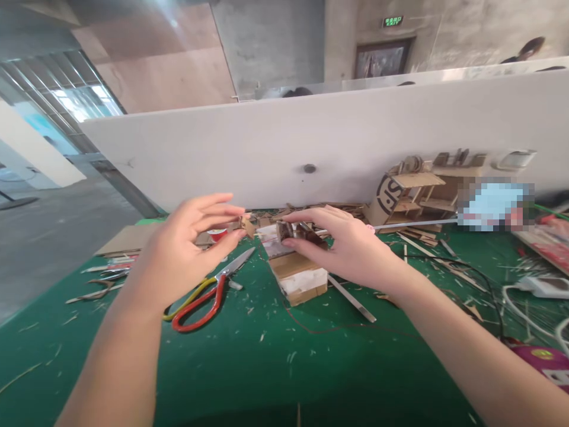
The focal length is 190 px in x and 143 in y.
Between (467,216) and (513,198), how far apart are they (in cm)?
16.0

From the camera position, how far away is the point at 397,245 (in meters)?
0.449

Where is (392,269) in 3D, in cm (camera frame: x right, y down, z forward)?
(9.6, 6.6, 16.3)

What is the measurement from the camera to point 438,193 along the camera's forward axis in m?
0.466

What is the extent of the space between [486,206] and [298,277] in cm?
57.6

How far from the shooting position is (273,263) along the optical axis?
22.4 cm

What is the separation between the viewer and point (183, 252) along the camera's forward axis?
6.19 inches

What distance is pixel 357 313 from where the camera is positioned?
0.317 metres

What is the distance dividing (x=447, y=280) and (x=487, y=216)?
0.298 meters

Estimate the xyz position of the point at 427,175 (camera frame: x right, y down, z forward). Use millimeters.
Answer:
(297, -104, 375)

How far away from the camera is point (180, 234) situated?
0.154 m

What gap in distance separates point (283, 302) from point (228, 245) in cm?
25.2

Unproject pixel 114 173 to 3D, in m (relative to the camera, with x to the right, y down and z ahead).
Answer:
(-0.499, -0.156, 0.568)

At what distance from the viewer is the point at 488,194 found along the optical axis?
0.475 meters

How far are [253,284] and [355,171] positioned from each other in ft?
1.463

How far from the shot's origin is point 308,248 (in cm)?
18.7

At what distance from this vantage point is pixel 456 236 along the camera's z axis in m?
0.454

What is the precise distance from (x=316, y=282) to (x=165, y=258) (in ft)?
0.774
